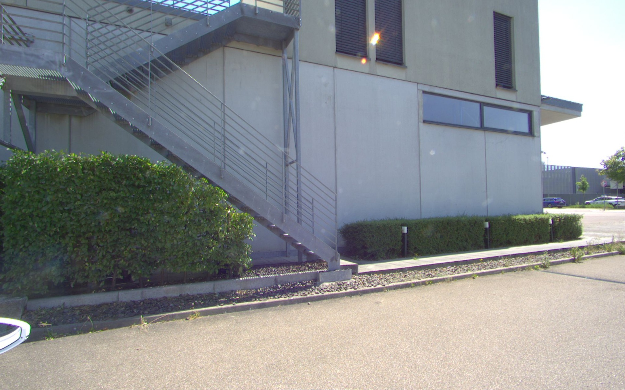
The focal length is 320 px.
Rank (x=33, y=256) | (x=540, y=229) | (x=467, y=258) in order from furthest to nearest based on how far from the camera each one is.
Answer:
1. (x=540, y=229)
2. (x=467, y=258)
3. (x=33, y=256)

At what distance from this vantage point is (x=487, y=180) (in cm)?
1080

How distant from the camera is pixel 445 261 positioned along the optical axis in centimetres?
732

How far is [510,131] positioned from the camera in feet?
41.9

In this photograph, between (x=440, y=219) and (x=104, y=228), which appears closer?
(x=104, y=228)

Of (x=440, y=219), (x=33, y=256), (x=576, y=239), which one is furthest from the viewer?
(x=576, y=239)

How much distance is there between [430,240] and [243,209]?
4.84 meters

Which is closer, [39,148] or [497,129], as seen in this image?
[39,148]

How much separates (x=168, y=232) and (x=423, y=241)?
5.93 metres

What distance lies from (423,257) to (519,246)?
380cm

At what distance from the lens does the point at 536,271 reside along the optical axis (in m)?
7.28

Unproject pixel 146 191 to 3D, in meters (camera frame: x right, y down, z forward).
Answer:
(-2.35, -0.13, 4.53)

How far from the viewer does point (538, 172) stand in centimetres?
1197

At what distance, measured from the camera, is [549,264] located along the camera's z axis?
7438 mm

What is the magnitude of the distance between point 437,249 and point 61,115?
342 inches

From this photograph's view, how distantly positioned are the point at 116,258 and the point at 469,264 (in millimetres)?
6938

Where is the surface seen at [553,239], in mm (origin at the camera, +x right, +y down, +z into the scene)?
(7664, 1168, 10192)

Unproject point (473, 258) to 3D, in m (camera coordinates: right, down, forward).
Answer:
(3.84, 1.32, 7.66)

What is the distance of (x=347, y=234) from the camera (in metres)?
7.94

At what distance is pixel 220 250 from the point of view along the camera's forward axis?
5.26 meters

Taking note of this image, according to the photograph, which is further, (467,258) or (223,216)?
(467,258)

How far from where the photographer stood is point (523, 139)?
11661mm

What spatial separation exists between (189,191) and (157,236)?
769 mm
